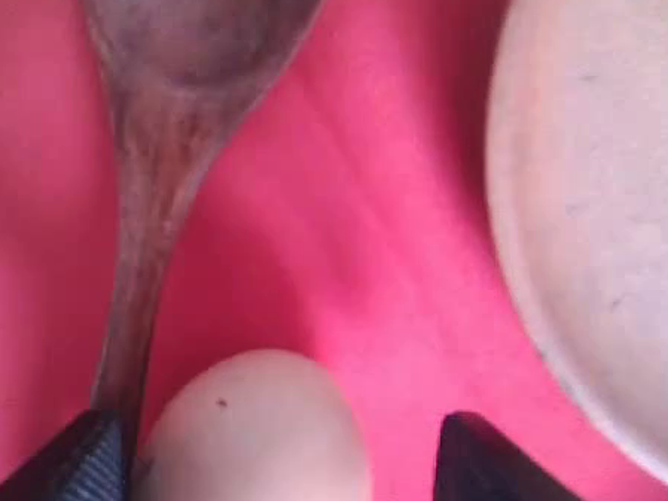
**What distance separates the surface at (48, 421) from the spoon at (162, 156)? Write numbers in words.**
six centimetres

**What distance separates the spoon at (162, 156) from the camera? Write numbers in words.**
twelve centimetres

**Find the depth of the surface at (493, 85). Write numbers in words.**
twelve centimetres

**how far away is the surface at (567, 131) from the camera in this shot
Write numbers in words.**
twelve centimetres

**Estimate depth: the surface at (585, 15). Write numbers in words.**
twelve centimetres

